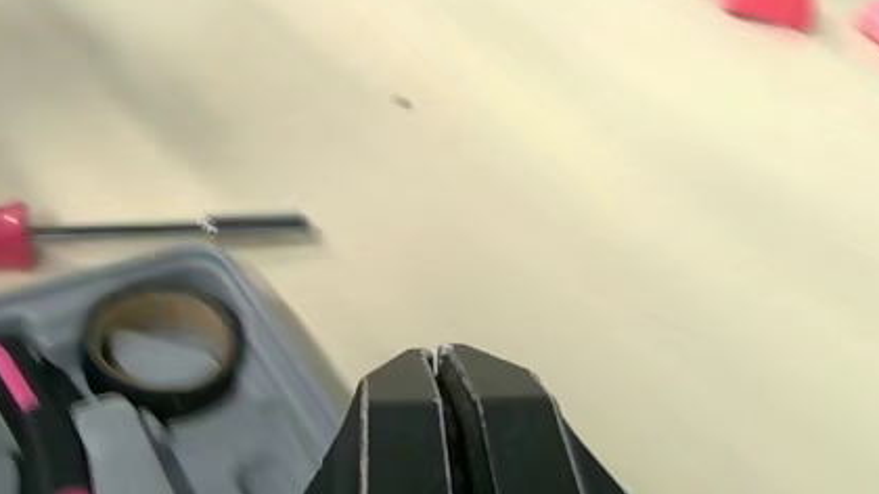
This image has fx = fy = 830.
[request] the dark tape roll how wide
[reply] 41 mm
